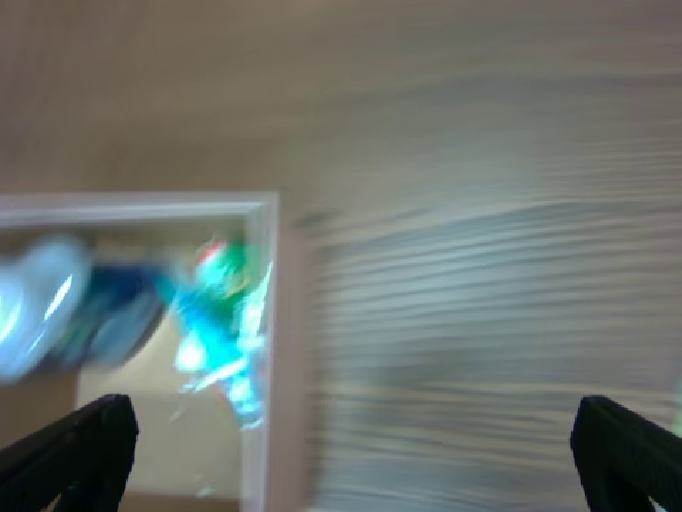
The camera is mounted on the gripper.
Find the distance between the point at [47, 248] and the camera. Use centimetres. The camera is 26.1cm from the point at [47, 248].
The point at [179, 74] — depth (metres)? Around 0.382m.
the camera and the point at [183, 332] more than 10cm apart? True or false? True.
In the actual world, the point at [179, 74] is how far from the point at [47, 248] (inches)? Roughly 7.6in in a straight line.
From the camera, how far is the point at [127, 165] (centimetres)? 37.7cm from the camera.
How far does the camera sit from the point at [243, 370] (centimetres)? The point at [243, 370] sits about 28.9cm away.
